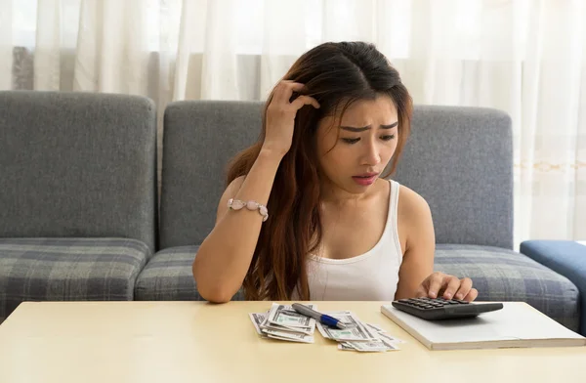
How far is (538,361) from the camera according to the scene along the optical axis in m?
1.08

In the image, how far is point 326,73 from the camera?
1606mm

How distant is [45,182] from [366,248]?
1581mm

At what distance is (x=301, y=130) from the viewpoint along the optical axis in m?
1.64

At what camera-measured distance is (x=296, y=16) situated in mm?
3191

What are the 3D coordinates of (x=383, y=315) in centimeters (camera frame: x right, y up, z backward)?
(16, -22, -133)

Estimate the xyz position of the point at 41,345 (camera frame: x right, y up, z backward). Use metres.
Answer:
(-0.37, -0.23, -1.11)

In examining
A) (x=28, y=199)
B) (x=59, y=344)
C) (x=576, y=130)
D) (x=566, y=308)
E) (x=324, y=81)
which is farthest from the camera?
(x=576, y=130)

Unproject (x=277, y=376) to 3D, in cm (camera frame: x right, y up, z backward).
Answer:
(-2, -24, -98)

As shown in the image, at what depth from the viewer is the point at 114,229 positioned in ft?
9.17

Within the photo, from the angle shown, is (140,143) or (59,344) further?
(140,143)

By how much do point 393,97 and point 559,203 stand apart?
6.33ft

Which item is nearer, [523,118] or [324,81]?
[324,81]

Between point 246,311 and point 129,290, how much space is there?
0.99 metres

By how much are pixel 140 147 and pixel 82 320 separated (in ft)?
5.43

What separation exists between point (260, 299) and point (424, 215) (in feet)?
1.39

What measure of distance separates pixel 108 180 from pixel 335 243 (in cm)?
138

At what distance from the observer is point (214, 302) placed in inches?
55.6

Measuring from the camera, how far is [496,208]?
2900 millimetres

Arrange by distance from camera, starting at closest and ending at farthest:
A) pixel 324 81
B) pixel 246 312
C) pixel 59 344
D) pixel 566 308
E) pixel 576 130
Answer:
pixel 59 344
pixel 246 312
pixel 324 81
pixel 566 308
pixel 576 130

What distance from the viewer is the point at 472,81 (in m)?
3.31

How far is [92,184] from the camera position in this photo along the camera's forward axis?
2807 mm

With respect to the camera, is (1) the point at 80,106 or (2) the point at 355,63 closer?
(2) the point at 355,63
